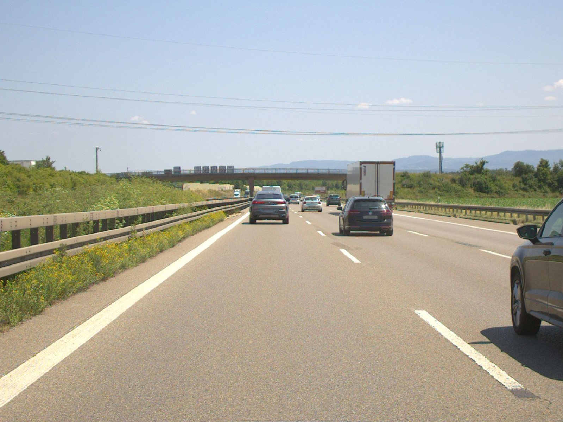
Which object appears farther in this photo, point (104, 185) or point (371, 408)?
point (104, 185)

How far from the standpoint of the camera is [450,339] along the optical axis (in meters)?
12.5

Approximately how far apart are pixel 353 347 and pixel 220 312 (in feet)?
11.6

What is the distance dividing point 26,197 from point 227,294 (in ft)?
29.1

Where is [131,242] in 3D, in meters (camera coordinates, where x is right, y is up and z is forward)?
(-3.03, -0.64, 24.27)

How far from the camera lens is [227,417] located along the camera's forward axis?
818cm

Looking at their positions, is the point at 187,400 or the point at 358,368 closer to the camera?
the point at 187,400

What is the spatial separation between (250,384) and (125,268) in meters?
12.2

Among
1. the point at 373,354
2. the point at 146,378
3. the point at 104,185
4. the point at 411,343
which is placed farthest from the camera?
the point at 104,185

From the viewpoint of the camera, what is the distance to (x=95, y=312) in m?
15.1

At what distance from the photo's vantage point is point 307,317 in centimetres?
1458

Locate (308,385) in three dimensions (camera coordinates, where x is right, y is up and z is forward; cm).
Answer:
(21, -136, 947)

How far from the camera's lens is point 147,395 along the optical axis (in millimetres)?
9014

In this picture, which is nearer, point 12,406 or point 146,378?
point 12,406

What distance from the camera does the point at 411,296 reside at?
57.8 ft

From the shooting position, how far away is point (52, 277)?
51.8ft

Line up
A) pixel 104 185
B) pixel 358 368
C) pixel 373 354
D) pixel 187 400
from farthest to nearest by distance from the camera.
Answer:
pixel 104 185 → pixel 373 354 → pixel 358 368 → pixel 187 400

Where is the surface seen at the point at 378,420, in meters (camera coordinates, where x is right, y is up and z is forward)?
(0.65, -1.39, 8.07)

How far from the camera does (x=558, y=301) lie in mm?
11481

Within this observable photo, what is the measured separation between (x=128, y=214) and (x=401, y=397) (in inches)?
770

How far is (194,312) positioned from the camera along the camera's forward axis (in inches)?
597

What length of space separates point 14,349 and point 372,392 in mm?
3931

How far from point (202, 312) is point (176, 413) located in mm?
6772
